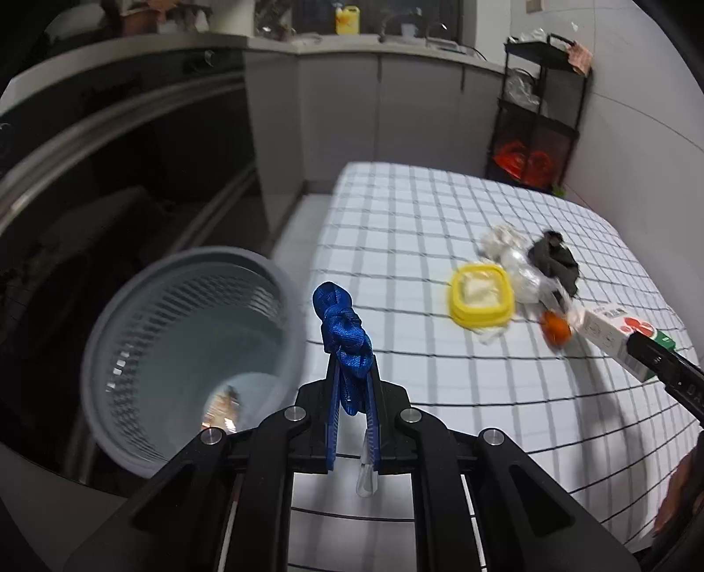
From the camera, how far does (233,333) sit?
38.4 cm

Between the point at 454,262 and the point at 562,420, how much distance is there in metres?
0.222

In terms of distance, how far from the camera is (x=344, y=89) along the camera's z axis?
0.915 m

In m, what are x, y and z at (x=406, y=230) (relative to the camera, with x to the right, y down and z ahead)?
(0.075, -0.089, 0.360)

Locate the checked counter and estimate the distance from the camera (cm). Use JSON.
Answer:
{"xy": [418, 211], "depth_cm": 39.8}

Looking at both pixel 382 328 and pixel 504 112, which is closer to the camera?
pixel 382 328

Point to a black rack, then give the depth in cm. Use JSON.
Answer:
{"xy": [541, 115], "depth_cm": 56.5}

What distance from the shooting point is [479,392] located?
20.2cm

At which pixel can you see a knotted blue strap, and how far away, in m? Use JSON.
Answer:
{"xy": [341, 326], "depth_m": 0.111}

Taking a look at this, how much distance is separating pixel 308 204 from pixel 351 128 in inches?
16.82

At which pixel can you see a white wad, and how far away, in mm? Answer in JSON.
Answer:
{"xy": [502, 240], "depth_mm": 294}

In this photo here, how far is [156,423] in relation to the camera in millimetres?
250

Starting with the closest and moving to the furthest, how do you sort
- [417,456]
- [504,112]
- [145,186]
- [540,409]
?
[417,456], [540,409], [145,186], [504,112]

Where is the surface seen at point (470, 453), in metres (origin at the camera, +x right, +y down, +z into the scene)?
(0.036, 0.049, 0.067)

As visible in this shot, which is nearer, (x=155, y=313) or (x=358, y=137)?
(x=155, y=313)

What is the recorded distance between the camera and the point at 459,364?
8.73 inches

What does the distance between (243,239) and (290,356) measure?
2.049 feet

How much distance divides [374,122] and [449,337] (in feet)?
3.660

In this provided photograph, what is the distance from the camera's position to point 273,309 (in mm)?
307

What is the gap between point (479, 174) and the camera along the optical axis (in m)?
1.110

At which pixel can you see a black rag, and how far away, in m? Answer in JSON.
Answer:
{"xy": [555, 262], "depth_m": 0.240}

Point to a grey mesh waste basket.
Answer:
[189,352]

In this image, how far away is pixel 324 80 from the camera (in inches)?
34.84
